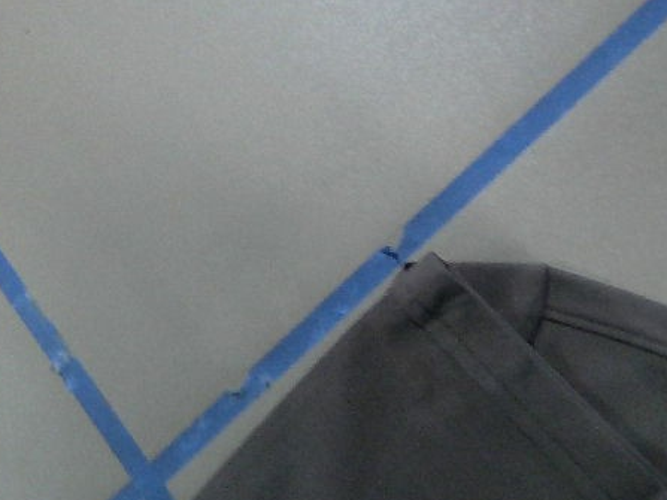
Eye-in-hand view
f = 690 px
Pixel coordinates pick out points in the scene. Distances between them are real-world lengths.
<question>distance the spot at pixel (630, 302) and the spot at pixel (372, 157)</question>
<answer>10.3cm</answer>
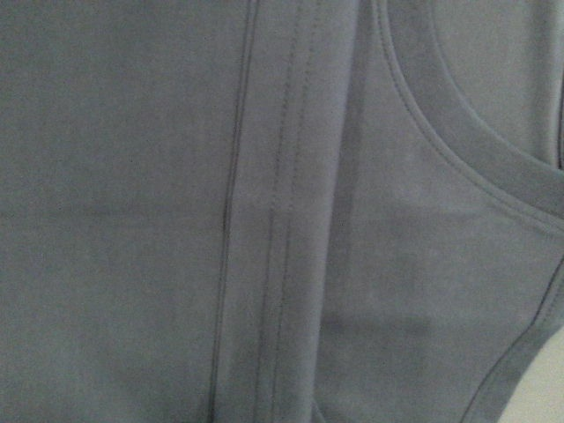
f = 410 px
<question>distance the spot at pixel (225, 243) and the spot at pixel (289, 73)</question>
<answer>6.3cm</answer>
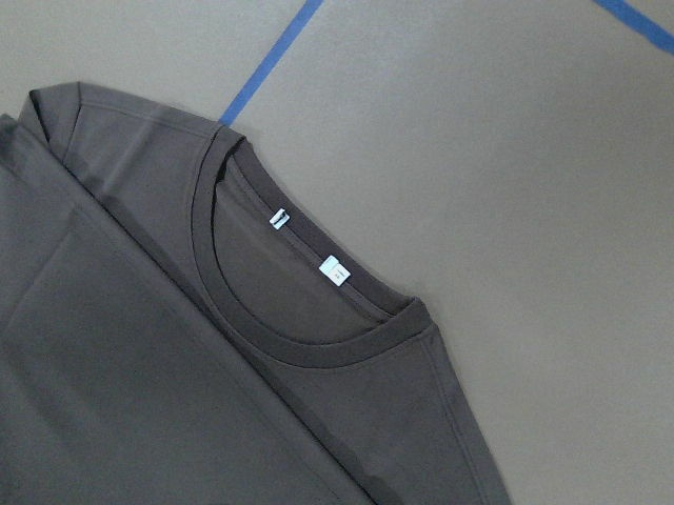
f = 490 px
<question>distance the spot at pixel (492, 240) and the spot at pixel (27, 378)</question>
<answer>39.3cm</answer>
